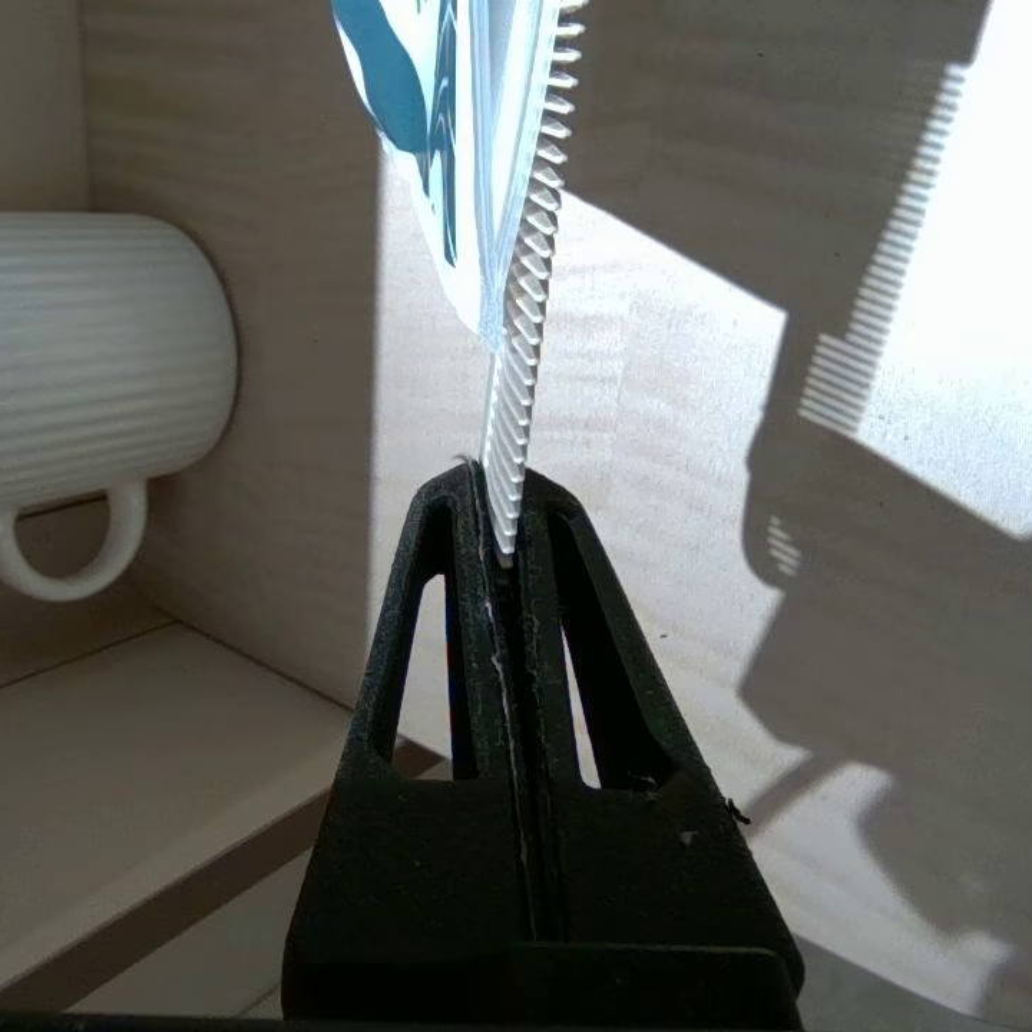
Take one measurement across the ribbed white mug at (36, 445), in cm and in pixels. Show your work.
Physical span ≈ 12.0 cm
Edge pixels: (36, 214), (36, 596)
Span in the image = 596 − 214 = 382 px
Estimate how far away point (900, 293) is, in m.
0.18
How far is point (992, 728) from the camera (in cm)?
19.2
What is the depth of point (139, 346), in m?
0.29
